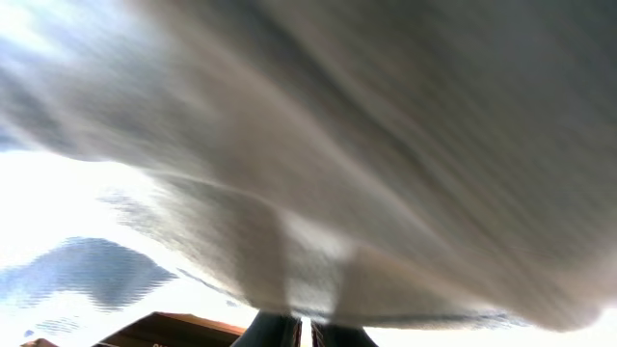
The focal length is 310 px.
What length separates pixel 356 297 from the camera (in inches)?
3.11

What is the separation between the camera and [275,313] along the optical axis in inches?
2.61

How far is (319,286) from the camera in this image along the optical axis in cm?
7.9

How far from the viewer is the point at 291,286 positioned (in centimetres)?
8.0

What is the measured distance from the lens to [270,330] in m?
0.060
